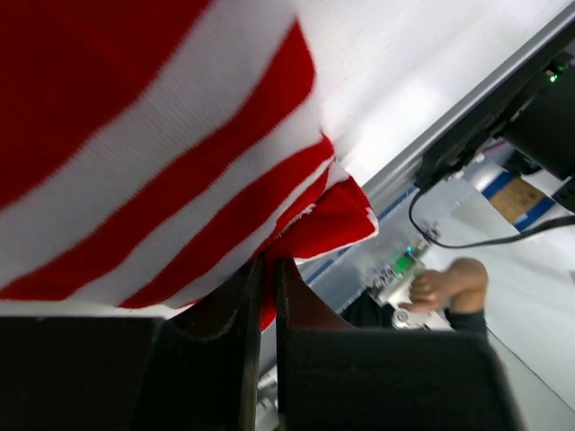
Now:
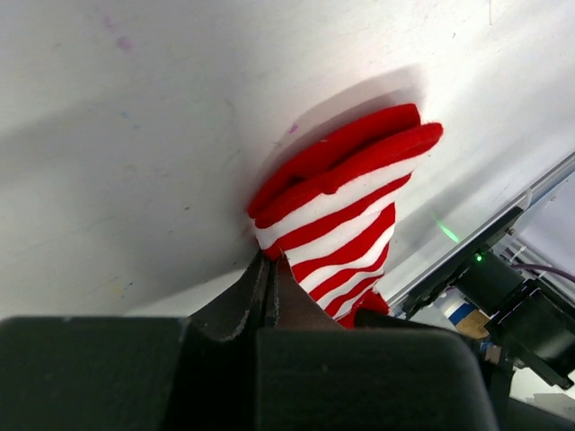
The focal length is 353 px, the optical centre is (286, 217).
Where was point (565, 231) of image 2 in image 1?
out of view
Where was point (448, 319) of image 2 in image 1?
[481, 193]
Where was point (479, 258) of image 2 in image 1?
[553, 77]
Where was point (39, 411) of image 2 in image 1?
on the gripper
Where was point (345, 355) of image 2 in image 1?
on the gripper
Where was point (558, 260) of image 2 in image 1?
out of view
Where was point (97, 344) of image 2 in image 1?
on the gripper
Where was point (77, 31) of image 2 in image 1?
out of view
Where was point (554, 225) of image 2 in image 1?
out of view
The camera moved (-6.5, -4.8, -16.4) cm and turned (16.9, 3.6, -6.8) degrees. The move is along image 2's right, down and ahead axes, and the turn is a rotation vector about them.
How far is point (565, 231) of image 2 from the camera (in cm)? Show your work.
Match in image 1: out of view, so can't triangulate
Estimated depth ≈ 63.8 cm
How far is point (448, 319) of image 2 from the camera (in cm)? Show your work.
Match in image 1: (481, 193)
Lens distortion: small
Without the rotation = (481, 193) rotated by (-16.9, -3.6, 6.8) degrees = (454, 320)
Shift in x = 454 - 448 = 6 px, too small to triangulate
Estimated depth ≈ 83.0 cm
